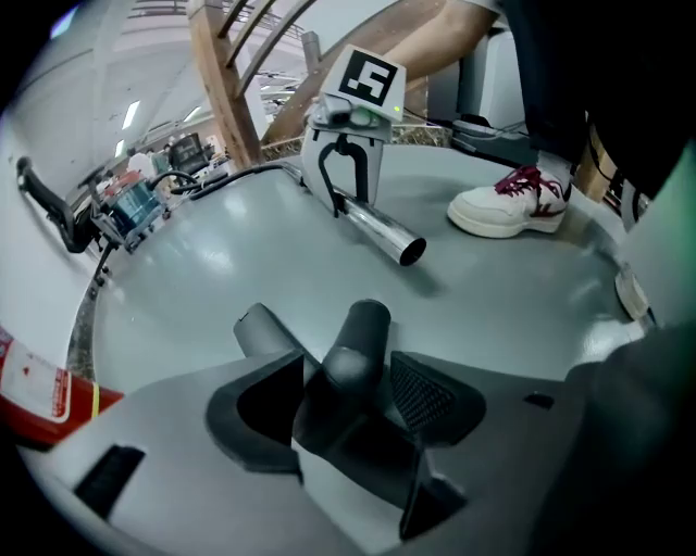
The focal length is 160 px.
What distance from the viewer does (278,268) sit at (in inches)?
9.43

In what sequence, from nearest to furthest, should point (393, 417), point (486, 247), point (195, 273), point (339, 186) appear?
point (393, 417) → point (486, 247) → point (195, 273) → point (339, 186)

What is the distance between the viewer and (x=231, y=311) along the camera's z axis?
0.202 meters

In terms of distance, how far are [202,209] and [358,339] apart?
0.879m

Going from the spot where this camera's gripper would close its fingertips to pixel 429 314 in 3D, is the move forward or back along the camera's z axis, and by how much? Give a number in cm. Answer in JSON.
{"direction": "forward", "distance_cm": 5.3}

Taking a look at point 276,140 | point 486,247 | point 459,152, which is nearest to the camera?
point 486,247

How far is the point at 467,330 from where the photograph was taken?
144mm

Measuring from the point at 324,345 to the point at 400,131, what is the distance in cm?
97.6

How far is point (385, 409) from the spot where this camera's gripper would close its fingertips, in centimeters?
6.5

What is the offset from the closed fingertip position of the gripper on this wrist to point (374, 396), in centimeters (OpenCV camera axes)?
(1.5, 5.2, 1.2)

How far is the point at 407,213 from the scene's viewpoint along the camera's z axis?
0.286 meters

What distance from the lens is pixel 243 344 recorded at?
5.68 inches

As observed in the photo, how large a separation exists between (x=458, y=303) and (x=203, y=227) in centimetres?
67.0

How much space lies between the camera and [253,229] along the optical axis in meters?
0.333

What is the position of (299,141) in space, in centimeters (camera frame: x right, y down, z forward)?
(-29.0, -80.3, 81.1)

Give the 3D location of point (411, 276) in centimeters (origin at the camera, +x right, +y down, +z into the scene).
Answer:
(8.0, 0.2, 19.8)

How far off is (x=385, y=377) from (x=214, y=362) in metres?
0.201

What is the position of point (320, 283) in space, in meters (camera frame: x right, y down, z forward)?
(-0.036, 0.012, 0.210)

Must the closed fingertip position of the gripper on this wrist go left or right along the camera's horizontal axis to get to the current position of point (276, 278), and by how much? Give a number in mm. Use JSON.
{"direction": "left", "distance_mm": 111}

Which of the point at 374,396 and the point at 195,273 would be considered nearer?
the point at 374,396

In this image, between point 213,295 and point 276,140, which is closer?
point 213,295

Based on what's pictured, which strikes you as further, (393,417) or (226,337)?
(226,337)

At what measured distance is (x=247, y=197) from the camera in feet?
1.640

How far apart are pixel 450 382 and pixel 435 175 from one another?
0.527 m

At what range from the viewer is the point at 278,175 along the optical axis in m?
0.605

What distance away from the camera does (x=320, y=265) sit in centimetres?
23.1

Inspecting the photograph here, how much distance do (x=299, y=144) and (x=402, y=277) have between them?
1078 mm
